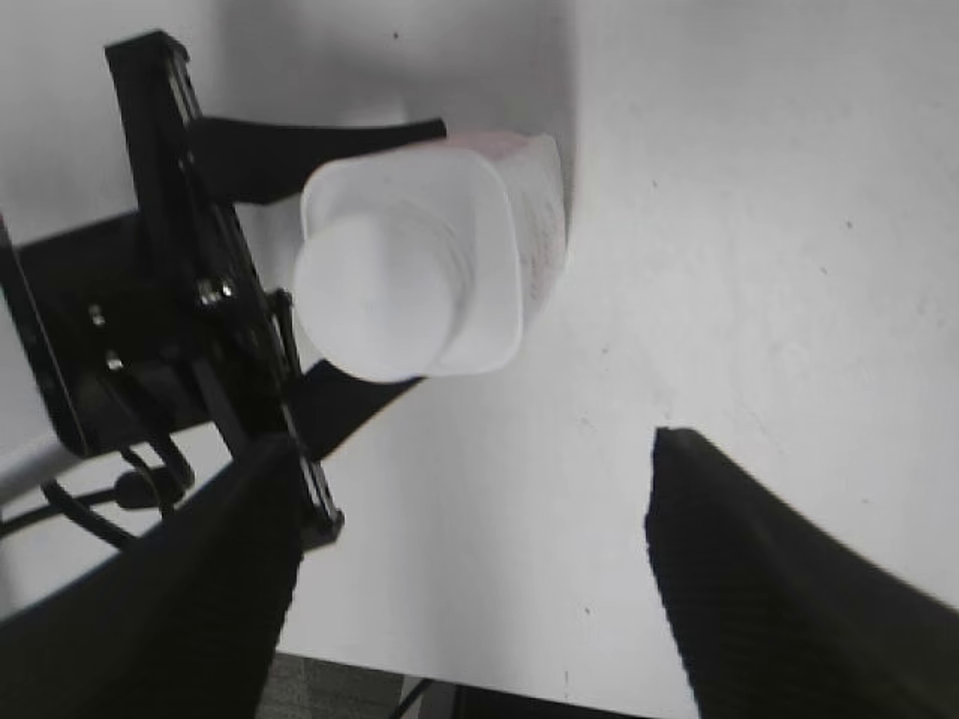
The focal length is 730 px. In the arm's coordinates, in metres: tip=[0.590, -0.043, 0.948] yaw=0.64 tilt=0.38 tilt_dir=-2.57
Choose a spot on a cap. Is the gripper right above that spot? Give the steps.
Cap: at (376, 300)
Spot straight below the gripper: (635, 237)
Gap right in the picture ≈ -0.036 m
Gap up in the picture ≈ 0.015 m, ignoring height (the point only appears below the landing spot because of the viewpoint)
Picture right, in the arm's axes = (cos(yaw), sin(yaw)) = (cos(0.64), sin(0.64)) = (0.802, 0.597)
Picture up, in the arm's axes = (-sin(yaw), cos(yaw)) = (-0.597, 0.802)
Move = gap right · picture right + gap up · picture up = -0.036 · (0.802, 0.597) + 0.015 · (-0.597, 0.802) = (-0.038, -0.009) m
Goal = tip + move = (0.590, -0.043) + (-0.038, -0.009) = (0.552, -0.052) m
Distance to move = √((-0.038)² + (-0.009)²) = 0.039 m
Lined up (within 0.02 m)? 0.039 ≥ 0.02, so no
